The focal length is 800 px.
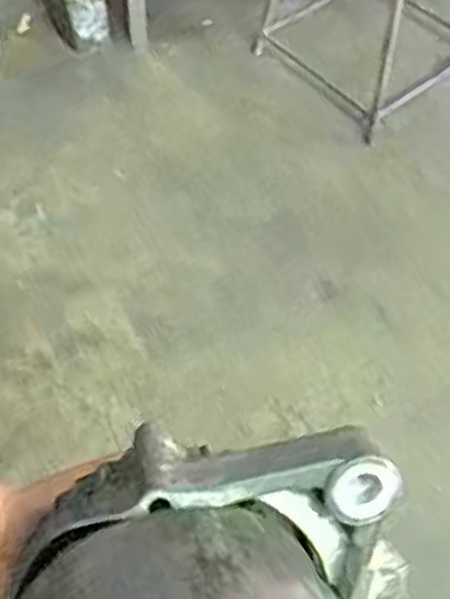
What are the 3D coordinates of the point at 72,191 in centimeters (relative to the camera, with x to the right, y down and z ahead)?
(-20.5, -14.7, 107.5)

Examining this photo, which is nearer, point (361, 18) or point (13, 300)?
point (13, 300)

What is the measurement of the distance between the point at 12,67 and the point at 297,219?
529 mm

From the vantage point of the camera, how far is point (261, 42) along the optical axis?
1.209 m

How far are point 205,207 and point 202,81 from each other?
0.248 m

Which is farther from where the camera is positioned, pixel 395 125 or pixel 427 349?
pixel 395 125

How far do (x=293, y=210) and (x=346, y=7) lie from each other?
44.7cm

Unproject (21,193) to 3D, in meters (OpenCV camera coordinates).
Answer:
(-0.274, -0.144, 1.072)

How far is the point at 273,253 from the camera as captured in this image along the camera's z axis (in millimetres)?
1039

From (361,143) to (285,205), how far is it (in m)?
0.156

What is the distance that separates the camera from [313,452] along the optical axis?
0.901 ft

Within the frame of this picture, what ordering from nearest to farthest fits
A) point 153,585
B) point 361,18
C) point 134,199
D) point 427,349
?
1. point 153,585
2. point 427,349
3. point 134,199
4. point 361,18

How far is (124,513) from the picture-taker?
0.872 feet

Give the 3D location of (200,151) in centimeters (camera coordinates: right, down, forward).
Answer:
(-3.5, -21.2, 112.8)

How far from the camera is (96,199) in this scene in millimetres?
1066

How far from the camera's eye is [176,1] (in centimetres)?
126.3

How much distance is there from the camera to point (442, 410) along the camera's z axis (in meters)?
0.912

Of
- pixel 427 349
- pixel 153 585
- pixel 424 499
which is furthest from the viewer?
pixel 427 349

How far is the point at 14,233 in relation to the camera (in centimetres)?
103.7

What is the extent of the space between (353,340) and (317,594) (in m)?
0.693

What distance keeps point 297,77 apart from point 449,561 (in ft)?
2.328

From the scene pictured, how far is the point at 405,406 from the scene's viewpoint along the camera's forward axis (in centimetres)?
90.8
